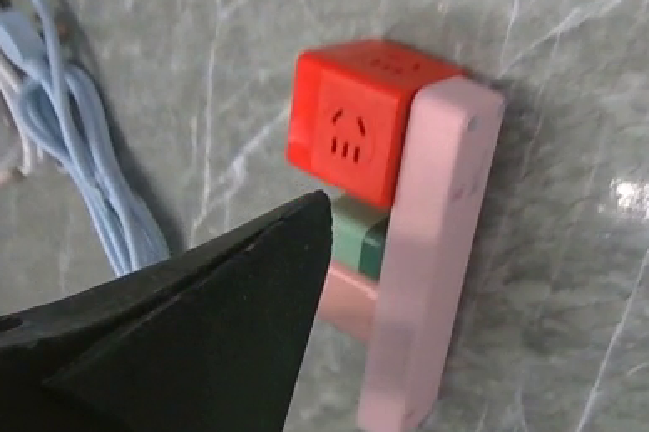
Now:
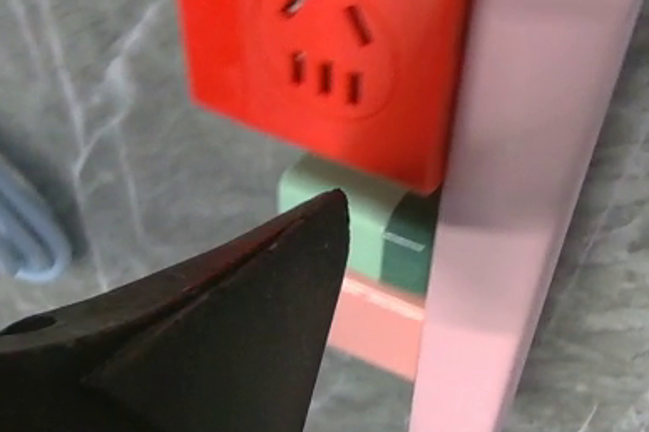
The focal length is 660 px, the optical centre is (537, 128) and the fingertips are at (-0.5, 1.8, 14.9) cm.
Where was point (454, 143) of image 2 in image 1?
[398, 187]
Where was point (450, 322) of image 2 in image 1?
[391, 302]
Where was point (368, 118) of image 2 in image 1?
[361, 170]
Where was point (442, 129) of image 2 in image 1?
[392, 178]
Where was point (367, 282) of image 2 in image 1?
[349, 272]
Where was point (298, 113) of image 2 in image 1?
[332, 166]
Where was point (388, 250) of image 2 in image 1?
[364, 249]
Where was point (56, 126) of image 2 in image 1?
[192, 196]
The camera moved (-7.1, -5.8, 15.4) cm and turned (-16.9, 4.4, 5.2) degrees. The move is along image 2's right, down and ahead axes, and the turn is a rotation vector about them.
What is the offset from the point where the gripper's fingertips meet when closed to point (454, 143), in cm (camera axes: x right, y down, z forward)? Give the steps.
Match in image 1: (398, 187)
Lens distortion: small
With the camera's turn undone = (398, 187) rotated by (16.9, -4.4, -5.2) degrees = (338, 5)
Parallax in y = 5 - 143 = -138 px
Pixels from centre = 5 - 128 = -123 px
Depth = (focal length * move down - pixels from centre * move ahead) / parallax = (660 * (-5.8) - (-123) * 15.4) / (-138) = (-3828 - (-1894.2)) / (-138) = -1933.8 / (-138) = 14.0 cm
Right of the camera = (x - centre x) * depth / focal length = (454 - 537) * 14.0 / 660 = -1.8 cm
Down from the camera = (y - centre y) * depth / focal length = (143 - 128) * 14.0 / 660 = 0.3 cm
Offset = (right, down, depth) - fingertips = (-1.8, 0.3, 14.0) - (-0.5, 1.8, 14.9) = (-1.3, -1.5, -0.9) cm
Is that point where the fingertips would close? maybe
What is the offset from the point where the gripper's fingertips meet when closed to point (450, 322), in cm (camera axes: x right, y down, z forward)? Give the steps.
Match in image 1: (391, 302)
Lens distortion: small
With the camera's turn undone = (391, 302) rotated by (16.9, -4.4, -5.2) degrees = (350, 119)
Parallax in y = 119 - 322 = -203 px
Pixels from centre = 119 - 128 = -9 px
Depth = (focal length * move down - pixels from centre * move ahead) / parallax = (660 * (-5.8) - (-9) * 15.4) / (-203) = (-3828 - (-138.6)) / (-203) = -3689.4 / (-203) = 18.2 cm
Right of the camera = (x - centre x) * depth / focal length = (450 - 537) * 18.2 / 660 = -2.4 cm
Down from the camera = (y - centre y) * depth / focal length = (322 - 128) * 18.2 / 660 = 5.3 cm
Offset = (right, down, depth) - fingertips = (-2.4, 5.3, 18.2) - (-0.5, 1.8, 14.9) = (-1.9, 3.5, 3.3) cm
Is that point where the fingertips would close? no
